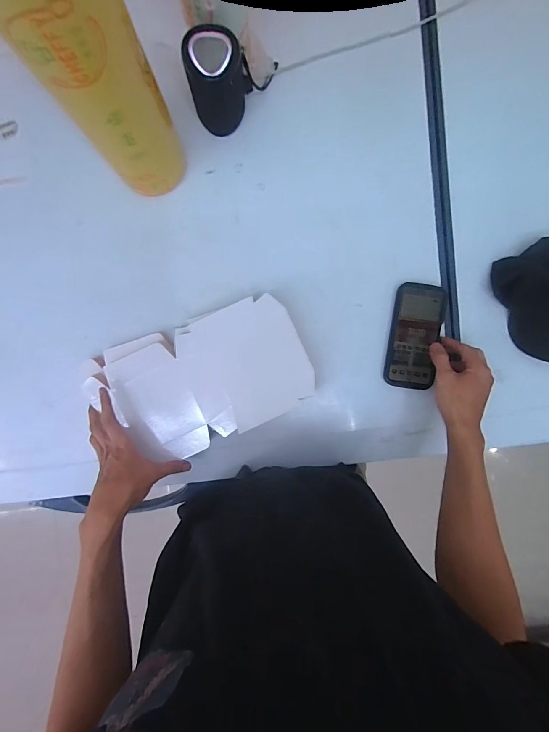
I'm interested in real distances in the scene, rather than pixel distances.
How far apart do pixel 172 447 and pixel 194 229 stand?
34.7 centimetres

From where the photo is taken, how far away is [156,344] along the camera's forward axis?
1.614ft

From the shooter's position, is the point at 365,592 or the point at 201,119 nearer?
the point at 365,592

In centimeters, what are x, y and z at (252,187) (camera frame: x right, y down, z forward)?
(-3.5, -28.7, 52.4)

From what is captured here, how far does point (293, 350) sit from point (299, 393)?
0.217 ft

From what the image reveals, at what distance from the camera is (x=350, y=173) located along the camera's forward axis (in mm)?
535

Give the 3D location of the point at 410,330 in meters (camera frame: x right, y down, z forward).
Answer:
(0.217, -0.056, 0.521)

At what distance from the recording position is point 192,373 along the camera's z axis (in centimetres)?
49.6

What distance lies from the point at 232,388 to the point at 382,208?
0.384 metres

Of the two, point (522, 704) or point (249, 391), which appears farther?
point (249, 391)

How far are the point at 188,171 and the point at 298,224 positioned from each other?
19.0 centimetres

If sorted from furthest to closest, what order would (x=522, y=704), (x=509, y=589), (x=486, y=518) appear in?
(x=486, y=518), (x=509, y=589), (x=522, y=704)

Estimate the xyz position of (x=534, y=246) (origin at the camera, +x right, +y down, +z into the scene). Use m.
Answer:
(0.405, -0.185, 0.507)

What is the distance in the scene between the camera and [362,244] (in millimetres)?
534

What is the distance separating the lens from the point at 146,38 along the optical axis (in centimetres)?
43.9

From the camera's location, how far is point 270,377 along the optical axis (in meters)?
0.500

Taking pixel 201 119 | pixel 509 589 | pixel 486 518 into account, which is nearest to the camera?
pixel 509 589

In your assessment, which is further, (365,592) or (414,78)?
(414,78)

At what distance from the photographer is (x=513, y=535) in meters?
1.874

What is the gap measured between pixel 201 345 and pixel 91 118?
0.287 meters

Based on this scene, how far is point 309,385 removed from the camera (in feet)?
1.629

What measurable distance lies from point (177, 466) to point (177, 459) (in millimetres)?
13

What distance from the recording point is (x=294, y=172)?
52.9 cm
